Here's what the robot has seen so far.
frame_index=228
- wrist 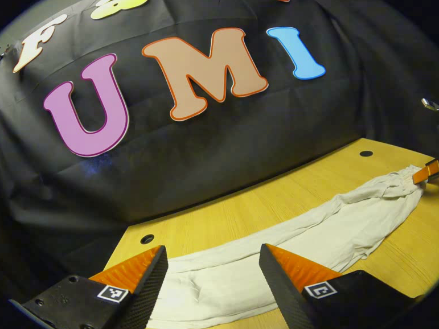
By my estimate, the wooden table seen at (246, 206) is 52.6 cm from the camera.
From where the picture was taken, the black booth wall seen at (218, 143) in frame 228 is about 55.1 cm away.
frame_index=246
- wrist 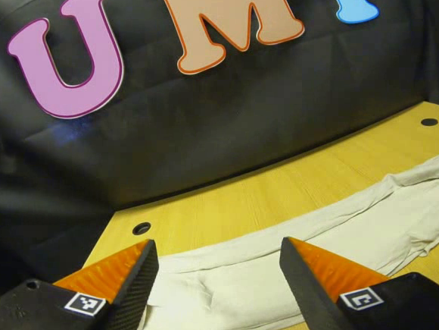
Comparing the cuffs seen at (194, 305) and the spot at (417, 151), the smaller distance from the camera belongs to the cuffs seen at (194, 305).
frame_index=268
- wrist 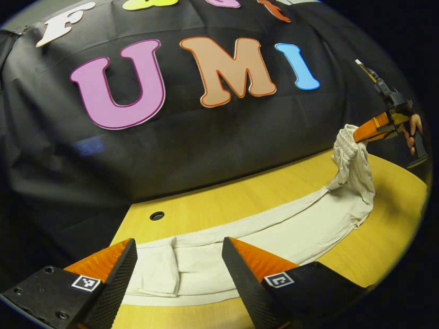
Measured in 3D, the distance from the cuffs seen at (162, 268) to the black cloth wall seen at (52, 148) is 55.6 cm.
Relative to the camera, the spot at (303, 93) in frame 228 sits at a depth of 55.6 cm.
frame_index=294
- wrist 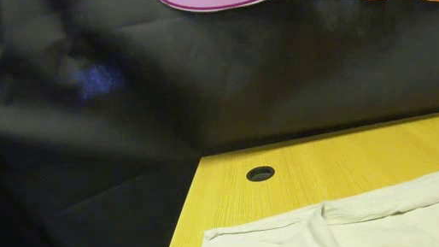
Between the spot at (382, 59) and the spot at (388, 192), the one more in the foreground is the spot at (388, 192).
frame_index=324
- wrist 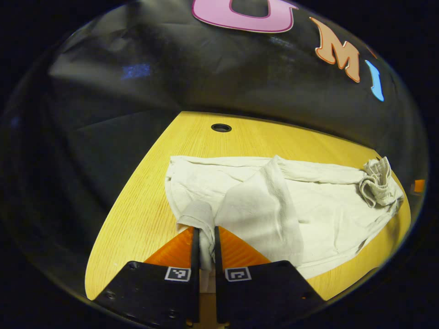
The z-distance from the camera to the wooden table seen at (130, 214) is 14.5 cm.
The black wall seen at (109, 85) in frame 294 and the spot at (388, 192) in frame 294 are 51.8 cm apart.
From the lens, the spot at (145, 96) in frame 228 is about 44.8 cm away.
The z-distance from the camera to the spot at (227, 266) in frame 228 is 30.3 cm.
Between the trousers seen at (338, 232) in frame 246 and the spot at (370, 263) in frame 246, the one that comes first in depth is the spot at (370, 263) in frame 246.
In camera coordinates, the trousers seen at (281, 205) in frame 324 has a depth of 16.1 cm.
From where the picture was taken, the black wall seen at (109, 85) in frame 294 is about 49.6 cm away.
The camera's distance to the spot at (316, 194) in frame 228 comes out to 45.3 cm.
